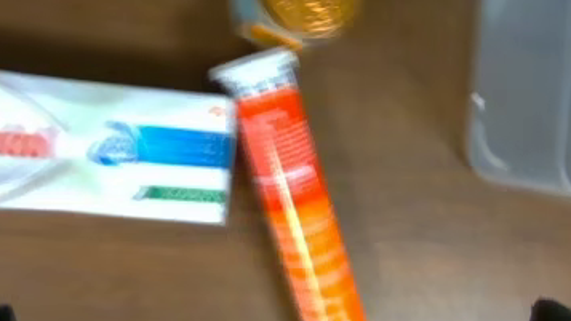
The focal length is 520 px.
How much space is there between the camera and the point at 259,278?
0.241m

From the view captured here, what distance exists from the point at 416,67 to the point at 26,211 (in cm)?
19.2

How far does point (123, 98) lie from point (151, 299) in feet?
0.297

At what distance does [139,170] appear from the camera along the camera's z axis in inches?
7.76

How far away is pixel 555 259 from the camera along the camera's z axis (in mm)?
290

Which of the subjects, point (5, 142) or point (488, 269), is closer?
point (5, 142)

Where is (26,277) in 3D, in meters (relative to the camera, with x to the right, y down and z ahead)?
(-0.107, 0.048, 0.212)

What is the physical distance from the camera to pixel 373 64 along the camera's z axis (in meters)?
0.256

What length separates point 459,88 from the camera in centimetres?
27.0

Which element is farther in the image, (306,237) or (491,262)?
(491,262)

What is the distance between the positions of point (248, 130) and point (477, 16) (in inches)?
5.64

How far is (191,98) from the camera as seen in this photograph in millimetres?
203

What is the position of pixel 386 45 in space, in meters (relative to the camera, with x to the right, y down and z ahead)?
(0.050, -0.057, 0.257)

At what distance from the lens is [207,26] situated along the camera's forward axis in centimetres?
23.0

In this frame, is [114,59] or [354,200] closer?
[114,59]

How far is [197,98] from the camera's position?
0.203 metres

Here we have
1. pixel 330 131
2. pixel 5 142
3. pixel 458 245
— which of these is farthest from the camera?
pixel 458 245

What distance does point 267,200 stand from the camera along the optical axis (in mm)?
217

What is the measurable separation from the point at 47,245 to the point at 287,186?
10.3 cm

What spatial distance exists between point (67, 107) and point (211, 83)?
0.064 meters

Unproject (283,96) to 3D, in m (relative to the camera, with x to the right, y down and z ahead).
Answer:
(-0.001, -0.026, 0.210)

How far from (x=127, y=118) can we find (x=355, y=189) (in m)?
0.116

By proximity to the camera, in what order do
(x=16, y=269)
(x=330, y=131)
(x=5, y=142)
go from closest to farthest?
(x=5, y=142)
(x=16, y=269)
(x=330, y=131)
